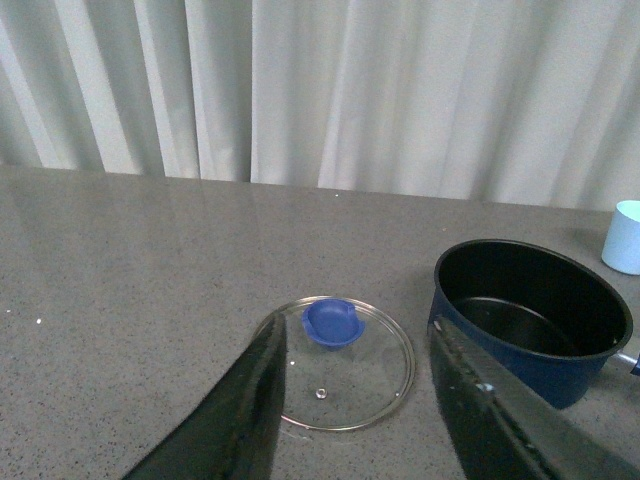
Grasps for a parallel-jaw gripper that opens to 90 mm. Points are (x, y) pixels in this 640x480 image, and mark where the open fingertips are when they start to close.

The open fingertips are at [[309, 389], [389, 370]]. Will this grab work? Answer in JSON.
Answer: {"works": false, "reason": "slips"}

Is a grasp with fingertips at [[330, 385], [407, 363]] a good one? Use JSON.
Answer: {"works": false, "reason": "slips"}

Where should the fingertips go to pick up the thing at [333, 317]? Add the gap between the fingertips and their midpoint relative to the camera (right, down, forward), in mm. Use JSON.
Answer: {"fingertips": [[290, 339], [373, 343]], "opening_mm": 79, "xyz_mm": [12, 91, 381]}

